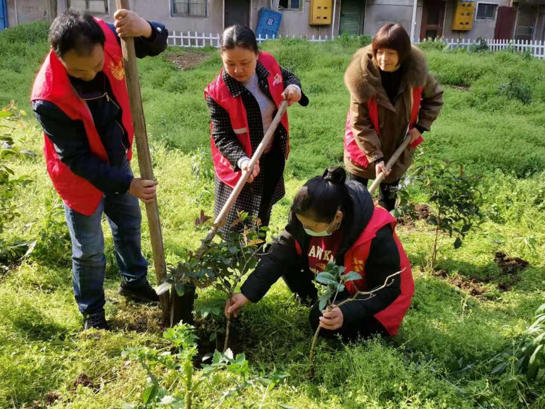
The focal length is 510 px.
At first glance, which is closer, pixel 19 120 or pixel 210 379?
pixel 210 379

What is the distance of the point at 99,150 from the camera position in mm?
2384

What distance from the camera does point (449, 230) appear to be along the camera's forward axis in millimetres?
3530

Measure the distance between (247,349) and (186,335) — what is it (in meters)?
0.59

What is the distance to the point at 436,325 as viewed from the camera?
278 cm

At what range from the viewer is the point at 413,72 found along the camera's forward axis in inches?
122

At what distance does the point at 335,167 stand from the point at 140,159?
921mm

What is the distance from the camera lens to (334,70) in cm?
1007

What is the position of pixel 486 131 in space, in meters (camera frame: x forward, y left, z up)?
(6.70, -2.79, 0.95)

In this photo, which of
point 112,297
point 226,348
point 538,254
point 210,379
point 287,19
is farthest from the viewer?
point 287,19

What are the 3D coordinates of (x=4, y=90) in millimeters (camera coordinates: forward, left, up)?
(8509, 4573, 1955)

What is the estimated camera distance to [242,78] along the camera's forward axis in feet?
9.01

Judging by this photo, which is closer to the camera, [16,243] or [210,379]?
[210,379]

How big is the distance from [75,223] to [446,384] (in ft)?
6.09

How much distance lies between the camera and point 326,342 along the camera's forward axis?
2.51 meters

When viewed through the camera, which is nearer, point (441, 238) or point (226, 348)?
point (226, 348)

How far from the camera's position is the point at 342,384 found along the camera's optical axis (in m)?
2.16

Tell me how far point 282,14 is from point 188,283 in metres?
14.9

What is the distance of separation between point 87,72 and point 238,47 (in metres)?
0.80

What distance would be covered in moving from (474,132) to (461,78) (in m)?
3.41

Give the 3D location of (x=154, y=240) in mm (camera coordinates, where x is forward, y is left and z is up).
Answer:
(2582, 606, -185)

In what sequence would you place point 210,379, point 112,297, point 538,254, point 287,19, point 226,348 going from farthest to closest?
point 287,19 > point 538,254 > point 112,297 > point 226,348 > point 210,379

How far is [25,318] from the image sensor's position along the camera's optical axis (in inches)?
105
